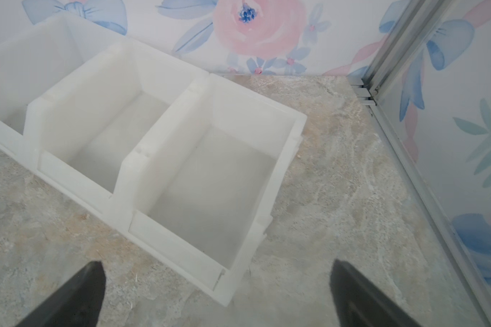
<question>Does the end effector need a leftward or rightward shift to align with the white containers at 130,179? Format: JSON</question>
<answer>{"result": "left"}</answer>
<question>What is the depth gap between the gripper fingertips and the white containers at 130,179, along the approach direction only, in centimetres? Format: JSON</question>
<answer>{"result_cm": 11.1}</answer>
